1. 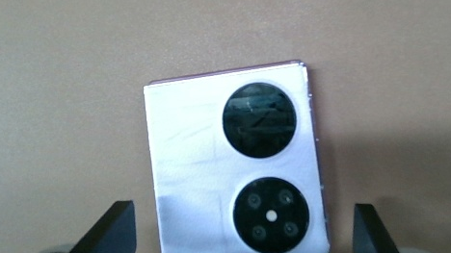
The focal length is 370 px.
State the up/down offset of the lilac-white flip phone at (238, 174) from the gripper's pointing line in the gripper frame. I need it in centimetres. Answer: Up: 1.8cm
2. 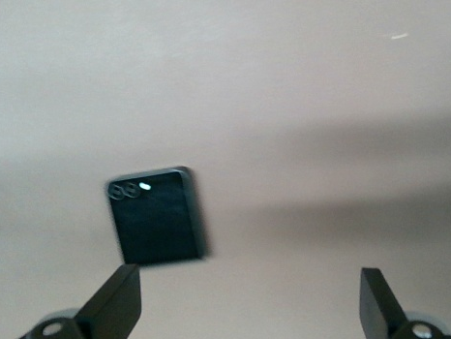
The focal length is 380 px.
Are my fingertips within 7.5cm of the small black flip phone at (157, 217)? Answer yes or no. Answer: No
